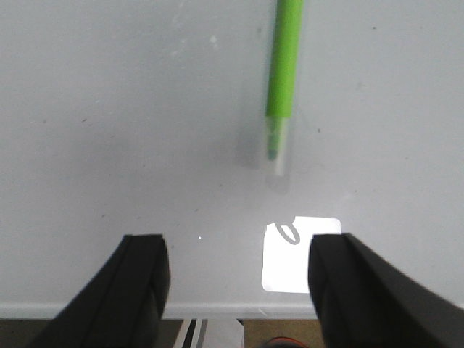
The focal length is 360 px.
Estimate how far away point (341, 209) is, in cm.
23.4
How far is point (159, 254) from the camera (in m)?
0.101
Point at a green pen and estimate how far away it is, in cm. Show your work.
Position in the image: (287, 28)
Edge pixels: (269, 78), (294, 81)
Span in the image = sqrt((294 - 269)^2 + (81 - 78)^2) = 25 px
True span ≈ 1.6 cm
Depth = focal length * true span / span in the image = 360 * 1.6 / 25 = 23.0 cm
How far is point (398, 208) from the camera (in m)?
0.233
